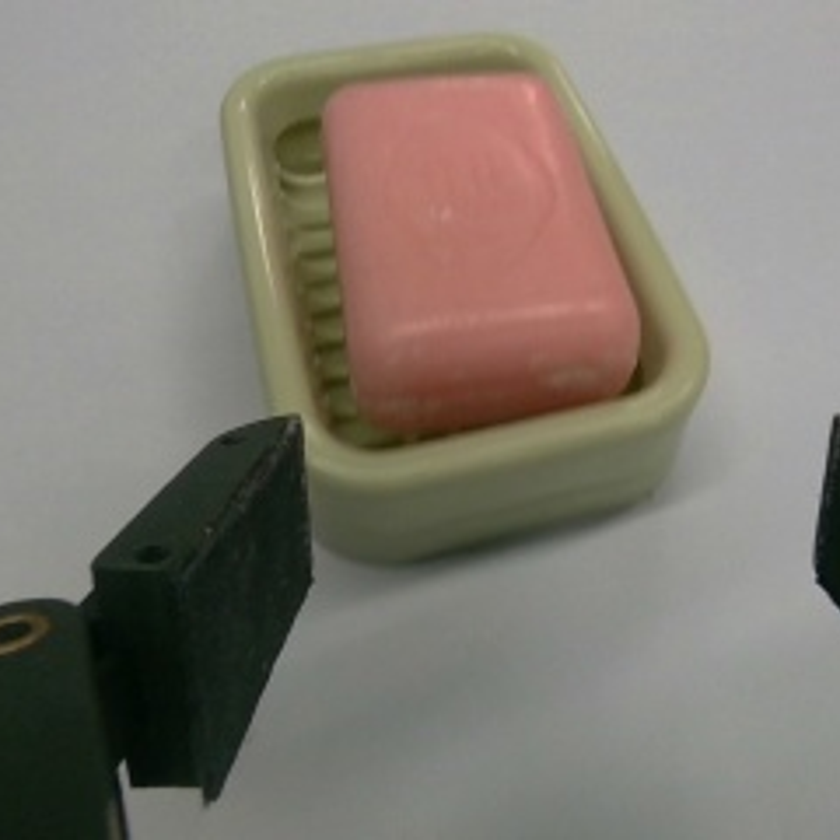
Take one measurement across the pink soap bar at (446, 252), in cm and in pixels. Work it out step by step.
Real span ≈ 5.1 cm
Opposite edges: (341, 264), (606, 234)
Span in the image = √((606 - 341)² + (264 - 234)²) = 267 px
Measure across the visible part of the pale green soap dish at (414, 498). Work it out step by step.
Real span ≈ 8.3 cm
Opposite edges: (258, 332), (651, 231)
Span in the image = √((651 - 258)² + (332 - 231)²) = 406 px
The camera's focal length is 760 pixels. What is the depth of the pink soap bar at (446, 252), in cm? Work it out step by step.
Depth = focal length · real span / span in the image = 760 · 5.1 / 267 = 14.5 cm
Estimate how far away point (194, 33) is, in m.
0.240
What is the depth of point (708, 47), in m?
0.247
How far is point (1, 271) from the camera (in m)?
0.189
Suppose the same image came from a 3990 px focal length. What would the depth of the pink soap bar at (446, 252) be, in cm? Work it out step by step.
Depth = focal length · real span / span in the image = 3990 · 5.1 / 267 = 76.2 cm
